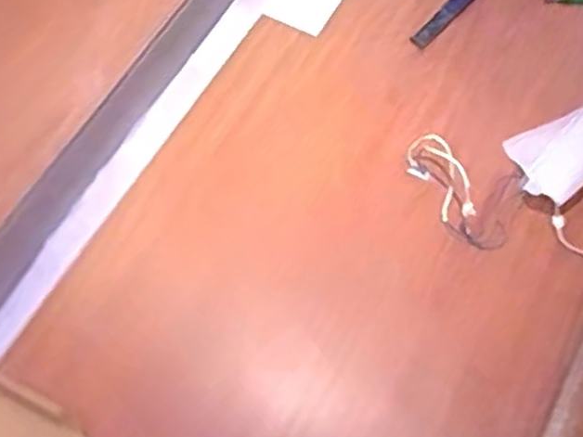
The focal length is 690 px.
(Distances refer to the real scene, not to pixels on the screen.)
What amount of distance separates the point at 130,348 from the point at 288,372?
1.221ft

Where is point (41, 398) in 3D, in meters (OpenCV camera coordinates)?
(-0.556, 0.403, 1.555)

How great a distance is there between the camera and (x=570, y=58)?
195.9 cm

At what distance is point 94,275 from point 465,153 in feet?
3.236

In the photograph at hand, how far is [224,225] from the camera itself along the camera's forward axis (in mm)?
1754

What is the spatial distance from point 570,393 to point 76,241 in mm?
1223

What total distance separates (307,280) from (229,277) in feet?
0.627

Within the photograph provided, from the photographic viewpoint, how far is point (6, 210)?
5.202 feet

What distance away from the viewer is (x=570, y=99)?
1.890m

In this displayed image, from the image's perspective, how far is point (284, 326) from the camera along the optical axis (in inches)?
64.75

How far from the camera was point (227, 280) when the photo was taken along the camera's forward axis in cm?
169.8

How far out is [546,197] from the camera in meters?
1.703

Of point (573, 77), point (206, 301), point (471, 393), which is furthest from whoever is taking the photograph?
point (573, 77)

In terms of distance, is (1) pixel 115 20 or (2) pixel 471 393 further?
(1) pixel 115 20

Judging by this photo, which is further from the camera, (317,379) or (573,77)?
(573,77)

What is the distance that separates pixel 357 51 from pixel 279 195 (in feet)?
1.630

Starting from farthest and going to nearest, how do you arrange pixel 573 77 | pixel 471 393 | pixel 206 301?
pixel 573 77 → pixel 206 301 → pixel 471 393

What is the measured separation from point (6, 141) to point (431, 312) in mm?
1091

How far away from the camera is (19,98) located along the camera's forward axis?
1.767 m

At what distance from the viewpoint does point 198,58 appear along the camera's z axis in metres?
1.982

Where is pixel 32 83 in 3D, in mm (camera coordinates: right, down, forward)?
(-640, -332, 1777)

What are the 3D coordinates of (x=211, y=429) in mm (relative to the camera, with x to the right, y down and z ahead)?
(-178, 473, 1535)
